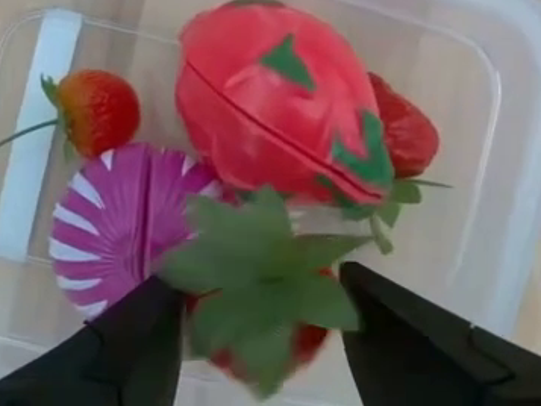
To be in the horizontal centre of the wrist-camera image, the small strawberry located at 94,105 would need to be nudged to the right.
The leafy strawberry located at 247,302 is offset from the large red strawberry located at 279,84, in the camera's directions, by 0.8 centimeters left, 4.4 centimeters down and 1.8 centimeters back.
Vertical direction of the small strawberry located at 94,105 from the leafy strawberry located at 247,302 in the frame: up
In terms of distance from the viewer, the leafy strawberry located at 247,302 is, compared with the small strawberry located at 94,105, closer.
